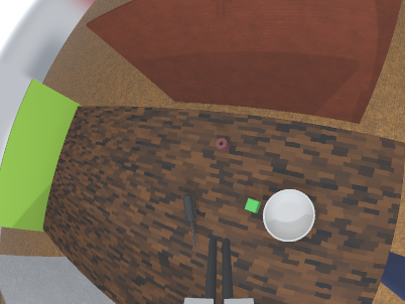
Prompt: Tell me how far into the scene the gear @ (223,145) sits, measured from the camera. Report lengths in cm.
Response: About 42.5 centimeters

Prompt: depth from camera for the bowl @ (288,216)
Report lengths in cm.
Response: About 34.6 centimeters

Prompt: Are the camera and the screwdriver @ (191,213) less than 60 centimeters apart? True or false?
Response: True

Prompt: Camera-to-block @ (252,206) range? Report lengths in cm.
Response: About 36.4 centimeters

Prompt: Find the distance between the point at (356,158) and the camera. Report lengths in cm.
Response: About 32.1 centimeters

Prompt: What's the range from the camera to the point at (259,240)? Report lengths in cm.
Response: About 35.8 centimeters

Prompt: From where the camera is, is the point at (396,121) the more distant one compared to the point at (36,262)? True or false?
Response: True

